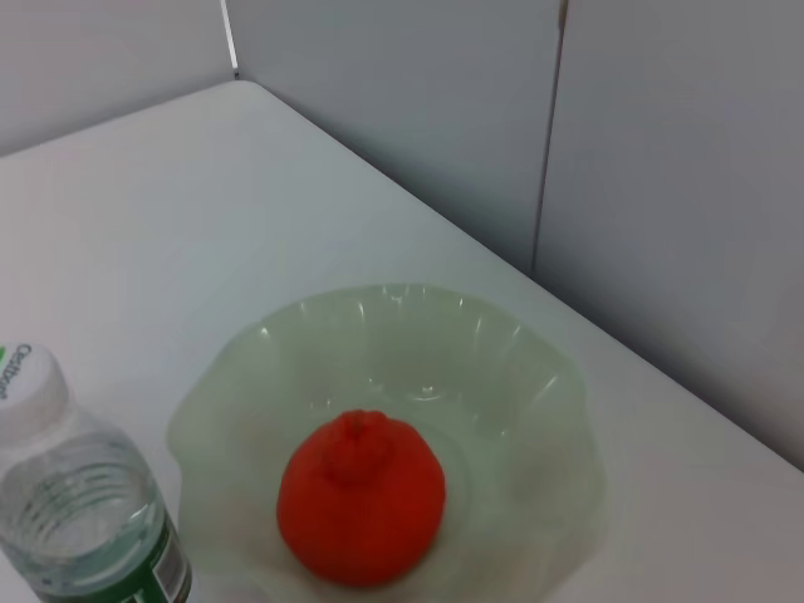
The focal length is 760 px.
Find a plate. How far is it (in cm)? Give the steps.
Position in the image: (528, 377)
Endpoints: (168, 443), (596, 443)
Size in pixels = 596 - 168 = 428 px
Actual size: about 22.8 cm
Depth = focal length * actual size / size in pixels = 760 * 22.8 / 428 = 40.5 cm
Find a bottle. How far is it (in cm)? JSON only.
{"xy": [76, 503], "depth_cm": 28.3}
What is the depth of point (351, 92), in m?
0.646
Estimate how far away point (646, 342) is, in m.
0.512
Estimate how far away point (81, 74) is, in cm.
69.2
